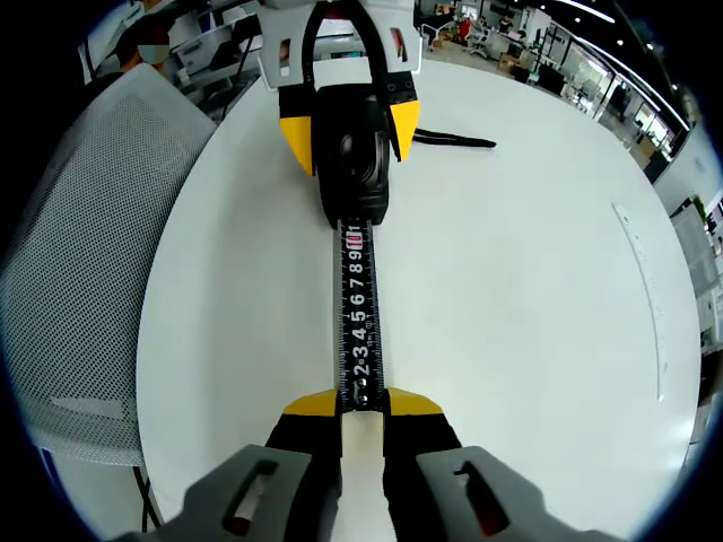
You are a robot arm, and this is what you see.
In terms of distance to the camera, between the spot at pixel 374,264 and the thin black strap located at 452,140 the larger belongs to the thin black strap located at 452,140.
As for the spot at pixel 526,337 and the spot at pixel 279,209, the farther away is the spot at pixel 279,209.
Along the camera's viewing axis, the spot at pixel 199,323 is five inches out.
